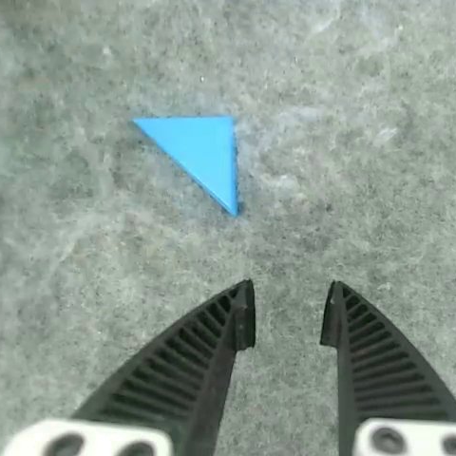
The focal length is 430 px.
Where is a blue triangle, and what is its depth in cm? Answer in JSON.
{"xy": [199, 142], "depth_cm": 14.6}
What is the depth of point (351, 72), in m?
0.165
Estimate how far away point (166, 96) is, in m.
0.153
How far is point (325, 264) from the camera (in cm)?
16.0
